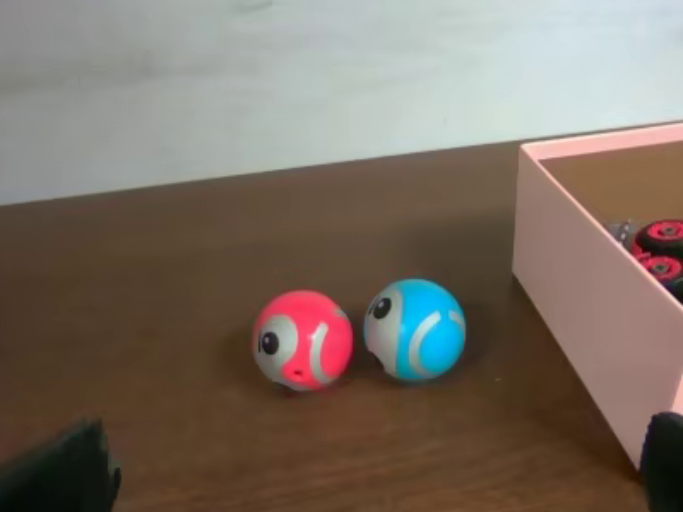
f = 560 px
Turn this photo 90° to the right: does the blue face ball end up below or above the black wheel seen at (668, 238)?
Above
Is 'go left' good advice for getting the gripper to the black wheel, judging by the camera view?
No
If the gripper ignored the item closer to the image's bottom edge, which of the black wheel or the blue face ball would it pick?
The black wheel
